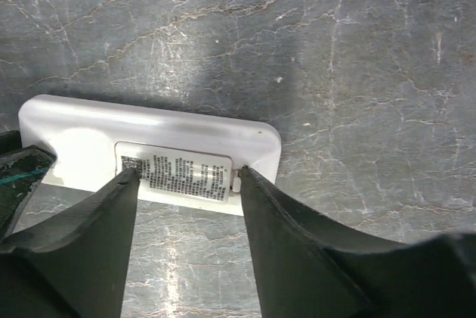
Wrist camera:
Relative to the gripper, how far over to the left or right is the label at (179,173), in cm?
About 0.5 centimetres left, I think.
